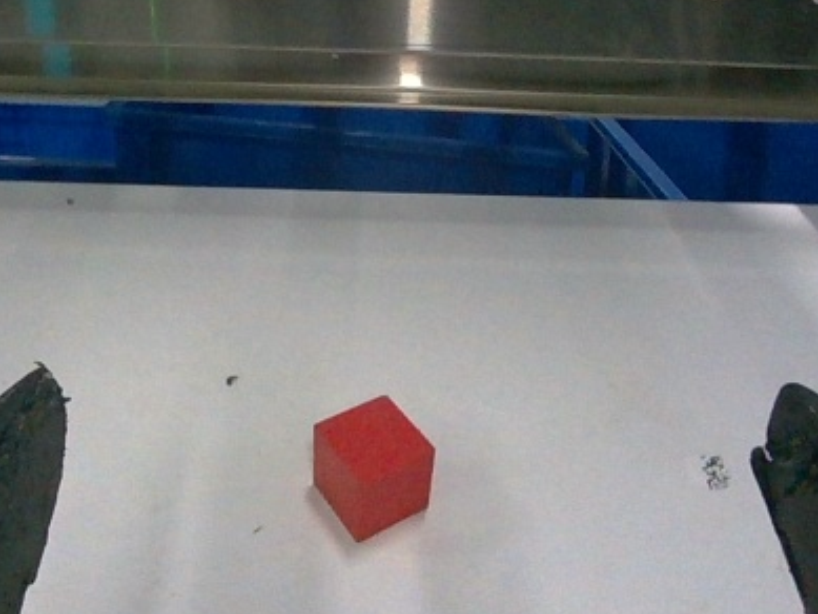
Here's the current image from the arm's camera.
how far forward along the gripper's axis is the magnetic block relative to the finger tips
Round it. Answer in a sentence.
It's 15 centimeters.
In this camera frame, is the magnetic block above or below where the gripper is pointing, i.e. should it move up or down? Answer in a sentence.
The answer is down.
